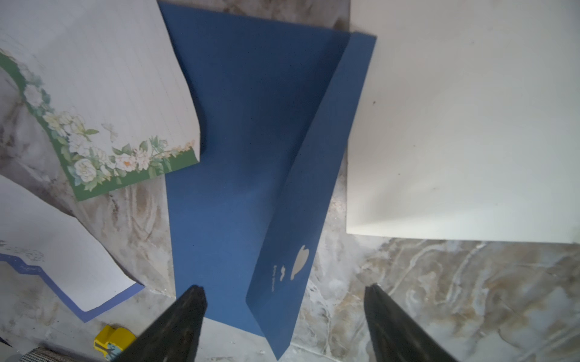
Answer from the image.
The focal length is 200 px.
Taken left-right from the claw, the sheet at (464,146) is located 8 cm right.
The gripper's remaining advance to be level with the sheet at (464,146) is 3 cm.
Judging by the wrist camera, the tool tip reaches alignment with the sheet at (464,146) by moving up.
